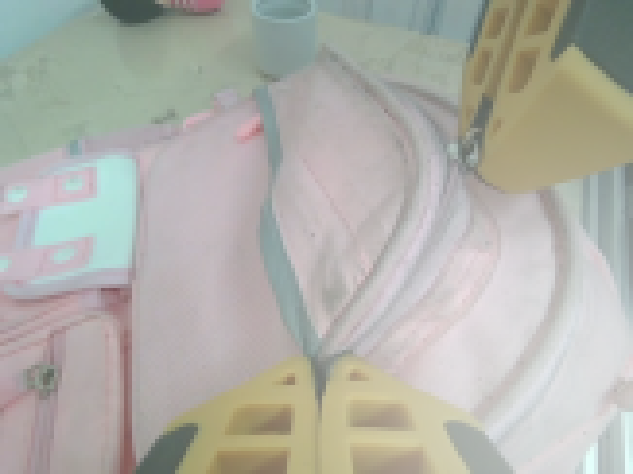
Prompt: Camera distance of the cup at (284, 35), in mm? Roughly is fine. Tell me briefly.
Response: Maybe 427 mm.

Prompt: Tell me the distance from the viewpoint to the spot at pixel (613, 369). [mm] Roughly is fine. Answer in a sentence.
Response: It's roughly 130 mm from the lens.

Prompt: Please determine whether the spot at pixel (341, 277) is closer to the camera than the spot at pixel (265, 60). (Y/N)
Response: Y

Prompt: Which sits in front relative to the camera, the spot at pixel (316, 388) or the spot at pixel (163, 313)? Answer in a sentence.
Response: The spot at pixel (316, 388) is the nearer one.

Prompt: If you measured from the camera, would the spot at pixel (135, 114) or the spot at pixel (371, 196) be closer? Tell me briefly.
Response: The spot at pixel (371, 196).

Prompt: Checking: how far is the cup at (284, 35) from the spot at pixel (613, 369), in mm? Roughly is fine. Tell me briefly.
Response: Straight line: 422 mm.

